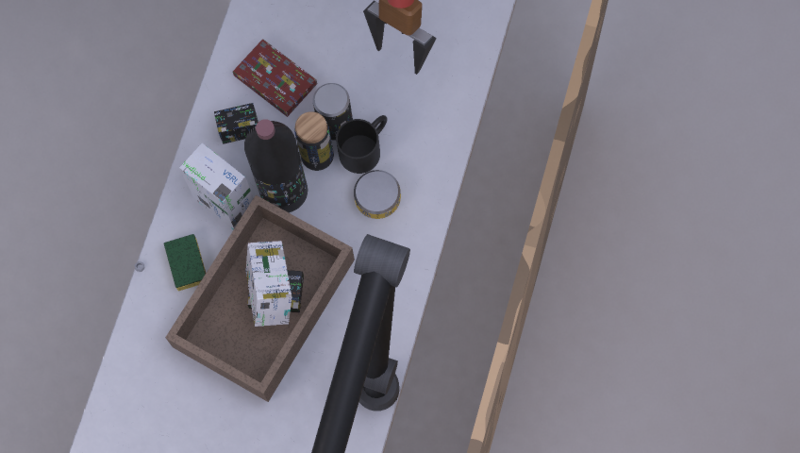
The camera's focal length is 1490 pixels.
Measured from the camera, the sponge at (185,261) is 2.67 m away.
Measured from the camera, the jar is 2.60 m away.
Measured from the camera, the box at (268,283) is 2.55 m away.
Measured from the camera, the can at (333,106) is 2.65 m away.
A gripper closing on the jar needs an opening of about 0.06 m.
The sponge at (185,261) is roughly 0.06 m across.
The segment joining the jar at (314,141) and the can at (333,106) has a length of 0.09 m.
